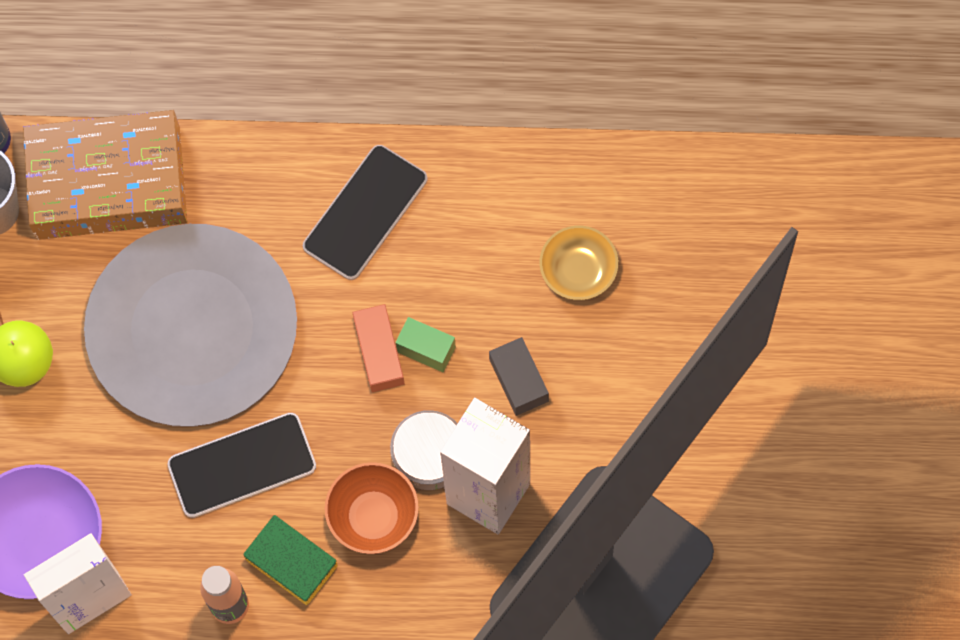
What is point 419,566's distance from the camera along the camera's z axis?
286.6 centimetres

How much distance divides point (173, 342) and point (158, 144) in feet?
0.753

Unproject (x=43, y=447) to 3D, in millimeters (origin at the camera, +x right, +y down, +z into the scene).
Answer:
(-492, 144, 2917)

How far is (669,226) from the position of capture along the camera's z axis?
2.985 metres

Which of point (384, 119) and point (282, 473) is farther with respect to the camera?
point (384, 119)

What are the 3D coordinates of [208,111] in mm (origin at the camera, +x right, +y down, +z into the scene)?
(-414, -318, 3947)

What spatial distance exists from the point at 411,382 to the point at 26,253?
474mm

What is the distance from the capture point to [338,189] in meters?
3.008

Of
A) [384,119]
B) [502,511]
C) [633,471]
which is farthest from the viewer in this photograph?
[384,119]

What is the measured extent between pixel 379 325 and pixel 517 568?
317 mm

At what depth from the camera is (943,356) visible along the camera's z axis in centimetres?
292.9

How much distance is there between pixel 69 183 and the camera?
2961 mm

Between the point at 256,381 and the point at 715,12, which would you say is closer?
the point at 256,381

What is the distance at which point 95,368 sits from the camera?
115.25 inches

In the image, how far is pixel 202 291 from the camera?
296.7 cm

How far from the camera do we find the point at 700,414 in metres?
2.663

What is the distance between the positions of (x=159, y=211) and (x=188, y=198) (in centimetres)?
6.4
